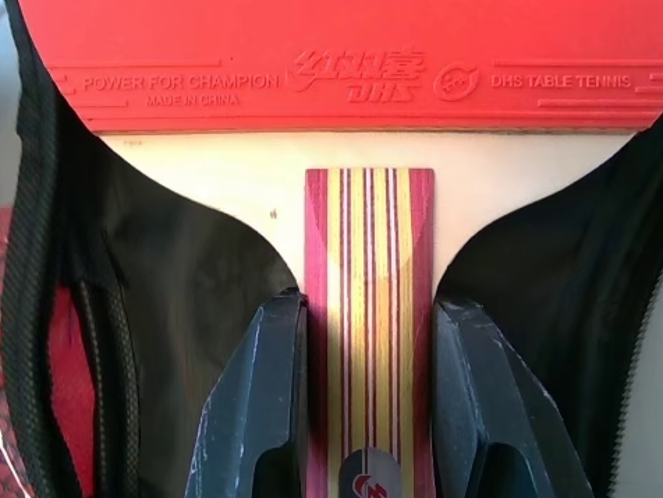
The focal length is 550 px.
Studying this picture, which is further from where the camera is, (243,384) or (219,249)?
(219,249)

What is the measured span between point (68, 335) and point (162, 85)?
72 millimetres

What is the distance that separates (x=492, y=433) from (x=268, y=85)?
7.7cm

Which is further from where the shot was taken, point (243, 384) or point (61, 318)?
point (61, 318)

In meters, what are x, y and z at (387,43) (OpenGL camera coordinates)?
(0.011, 0.040, -0.110)

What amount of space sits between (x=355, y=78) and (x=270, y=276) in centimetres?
5.7

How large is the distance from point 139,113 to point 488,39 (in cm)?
7.1

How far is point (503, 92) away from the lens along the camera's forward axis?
4.41 inches

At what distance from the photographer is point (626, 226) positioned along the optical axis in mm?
134

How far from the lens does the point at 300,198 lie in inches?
4.53

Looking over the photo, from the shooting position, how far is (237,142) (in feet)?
0.38

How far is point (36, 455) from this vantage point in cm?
12.6

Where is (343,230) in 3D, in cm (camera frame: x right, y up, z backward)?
(0.2, 0.4, -11.3)

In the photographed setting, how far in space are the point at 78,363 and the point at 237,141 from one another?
0.07 m

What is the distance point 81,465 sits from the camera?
0.448 feet

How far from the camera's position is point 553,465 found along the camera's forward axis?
0.241 feet

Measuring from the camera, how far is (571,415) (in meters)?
0.13

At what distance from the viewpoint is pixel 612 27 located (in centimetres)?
10.8

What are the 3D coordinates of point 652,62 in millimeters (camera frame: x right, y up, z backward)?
(63, 37, -110)

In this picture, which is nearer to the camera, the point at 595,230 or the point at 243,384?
the point at 243,384
